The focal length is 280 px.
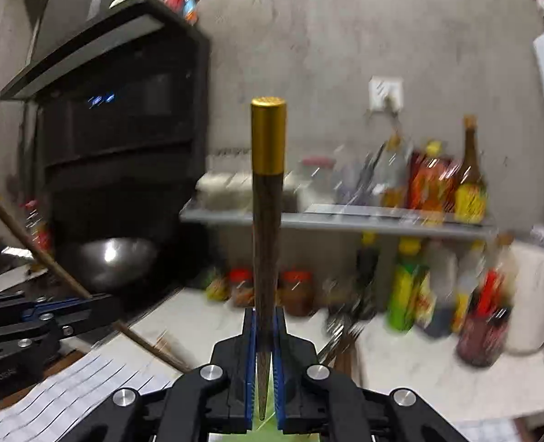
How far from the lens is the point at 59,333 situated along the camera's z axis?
0.341 feet

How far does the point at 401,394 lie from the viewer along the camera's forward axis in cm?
6.3

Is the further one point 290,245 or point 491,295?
point 290,245

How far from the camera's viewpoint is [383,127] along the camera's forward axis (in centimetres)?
68.0

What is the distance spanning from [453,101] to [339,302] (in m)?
0.647

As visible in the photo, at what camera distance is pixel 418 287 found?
627 mm

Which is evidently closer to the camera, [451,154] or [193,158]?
[451,154]

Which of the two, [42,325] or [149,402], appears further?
[42,325]

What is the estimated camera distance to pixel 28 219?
99.1cm

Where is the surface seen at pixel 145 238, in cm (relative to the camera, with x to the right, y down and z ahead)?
(-43.9, 5.3, 90.9)

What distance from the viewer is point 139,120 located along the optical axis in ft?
2.628

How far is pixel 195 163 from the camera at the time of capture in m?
0.792

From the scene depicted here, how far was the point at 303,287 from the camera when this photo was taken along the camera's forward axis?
724 millimetres

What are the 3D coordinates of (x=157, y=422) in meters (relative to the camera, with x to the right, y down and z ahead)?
(-0.033, 0.057, 0.061)

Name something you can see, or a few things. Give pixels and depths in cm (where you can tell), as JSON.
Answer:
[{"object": "matching chopstick", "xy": [267, 233]}, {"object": "wok", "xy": [108, 262]}, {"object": "black range hood", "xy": [113, 73], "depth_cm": 76.5}]

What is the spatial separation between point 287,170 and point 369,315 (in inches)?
18.15

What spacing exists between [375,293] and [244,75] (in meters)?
0.727

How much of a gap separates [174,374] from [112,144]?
0.778 m
